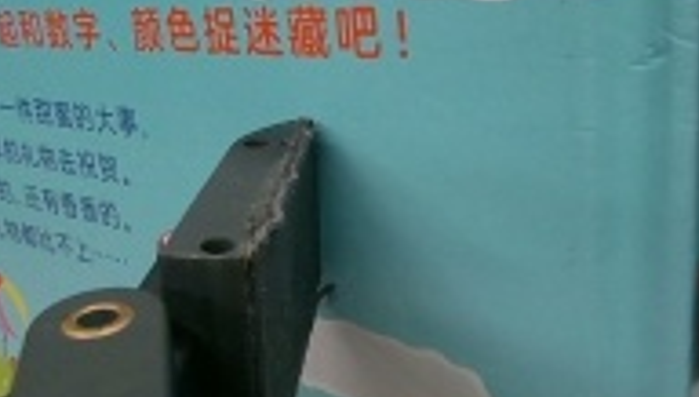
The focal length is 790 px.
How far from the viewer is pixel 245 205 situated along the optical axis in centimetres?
7.8

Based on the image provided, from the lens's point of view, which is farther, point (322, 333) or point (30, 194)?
point (30, 194)

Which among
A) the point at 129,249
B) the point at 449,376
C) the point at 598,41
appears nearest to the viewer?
the point at 598,41

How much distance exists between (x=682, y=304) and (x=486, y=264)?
0.81 inches

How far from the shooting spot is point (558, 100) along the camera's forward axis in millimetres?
74

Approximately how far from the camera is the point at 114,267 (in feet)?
0.466

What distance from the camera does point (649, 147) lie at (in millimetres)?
71

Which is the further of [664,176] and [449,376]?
[449,376]

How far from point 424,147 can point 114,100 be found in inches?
2.26

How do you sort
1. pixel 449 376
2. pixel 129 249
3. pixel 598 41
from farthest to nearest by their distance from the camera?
1. pixel 129 249
2. pixel 449 376
3. pixel 598 41

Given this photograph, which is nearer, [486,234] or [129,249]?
[486,234]

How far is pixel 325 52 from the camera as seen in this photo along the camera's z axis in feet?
0.296

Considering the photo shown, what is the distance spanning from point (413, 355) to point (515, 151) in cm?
3.0

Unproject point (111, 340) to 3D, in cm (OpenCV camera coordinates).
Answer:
(-1.9, 1.2, 6.8)

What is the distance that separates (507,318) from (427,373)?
1.4 cm

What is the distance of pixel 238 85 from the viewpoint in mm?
100

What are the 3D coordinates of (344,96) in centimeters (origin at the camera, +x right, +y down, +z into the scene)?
(0.0, -1.2, 9.1)

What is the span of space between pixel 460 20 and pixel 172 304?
0.126 ft

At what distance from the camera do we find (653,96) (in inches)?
2.75

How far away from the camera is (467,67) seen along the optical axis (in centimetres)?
7.9

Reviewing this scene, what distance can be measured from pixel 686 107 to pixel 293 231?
1.62 inches

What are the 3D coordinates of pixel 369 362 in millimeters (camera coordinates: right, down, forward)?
(3, 20, 100)

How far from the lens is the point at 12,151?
0.506 feet
